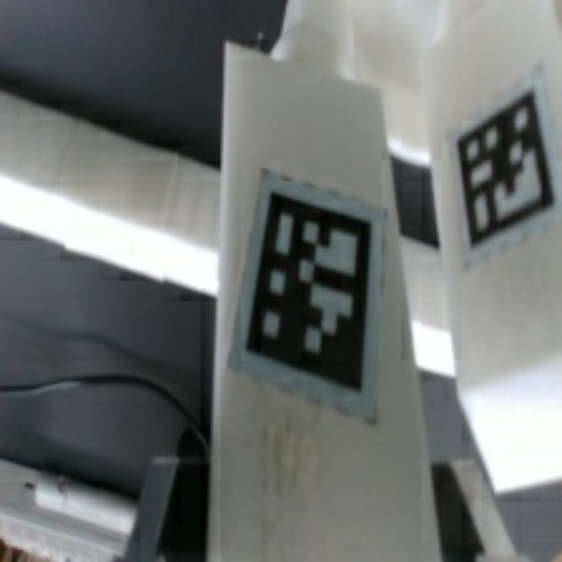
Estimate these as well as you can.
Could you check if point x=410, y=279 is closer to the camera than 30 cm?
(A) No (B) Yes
B

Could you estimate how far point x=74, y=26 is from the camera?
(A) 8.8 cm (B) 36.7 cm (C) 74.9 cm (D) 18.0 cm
D

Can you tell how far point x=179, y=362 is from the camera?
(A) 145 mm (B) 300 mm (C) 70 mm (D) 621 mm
B

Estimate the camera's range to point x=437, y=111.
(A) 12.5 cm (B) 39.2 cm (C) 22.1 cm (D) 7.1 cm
A

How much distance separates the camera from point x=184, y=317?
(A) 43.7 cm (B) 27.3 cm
B

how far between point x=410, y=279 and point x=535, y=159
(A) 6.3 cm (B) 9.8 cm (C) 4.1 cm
B

